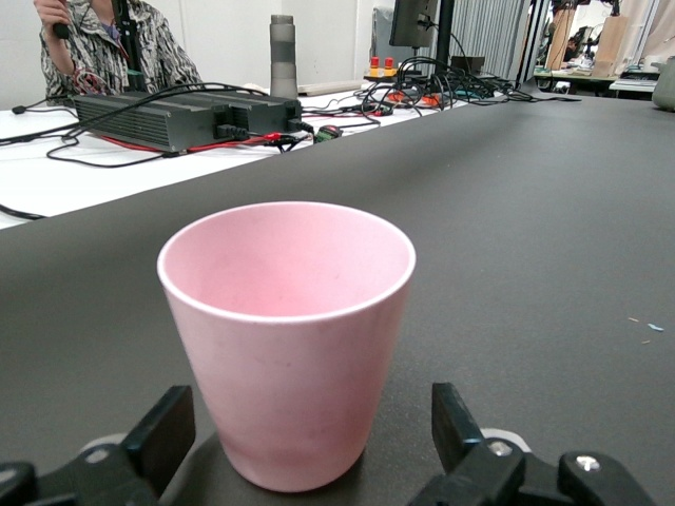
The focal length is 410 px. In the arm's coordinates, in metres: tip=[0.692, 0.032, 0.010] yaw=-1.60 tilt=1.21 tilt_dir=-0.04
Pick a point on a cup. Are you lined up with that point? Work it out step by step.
Cup: pixel (287, 292)
Where the gripper would land, going straight down: (315, 422)
Gap right in the image ≈ -0.012 m
Gap up in the image ≈ 0.019 m
Image right, in the arm's axes = (cos(yaw), sin(yaw)) = (cos(-1.60), sin(-1.60)) = (-0.029, -1.000)
Image up, in the arm's axes = (-sin(yaw), cos(yaw)) = (1.000, -0.029)
Move = gap right × image right + gap up × image up = -0.012 × (-0.029, -1.000) + 0.019 × (1.000, -0.029) = (0.019, 0.011) m
Goal = tip + move = (0.692, 0.032) + (0.019, 0.011) = (0.711, 0.043) m
Length of the move = √(0.019² + 0.011²) = 0.022 m
Lined up (within 0.02 m)? 0.022 ≥ 0.02, so no
